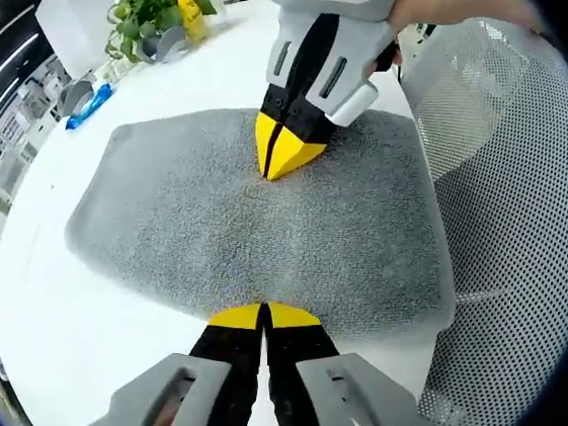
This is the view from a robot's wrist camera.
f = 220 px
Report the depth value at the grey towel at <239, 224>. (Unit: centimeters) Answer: ~14.4 cm.
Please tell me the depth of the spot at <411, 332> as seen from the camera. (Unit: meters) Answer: ~0.102 m.
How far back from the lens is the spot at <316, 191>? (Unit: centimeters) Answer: ~14.8 cm.
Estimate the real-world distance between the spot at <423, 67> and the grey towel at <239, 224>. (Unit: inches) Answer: ~11.6 in.
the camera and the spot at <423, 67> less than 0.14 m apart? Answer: No.
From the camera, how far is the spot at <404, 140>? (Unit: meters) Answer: ~0.168 m.
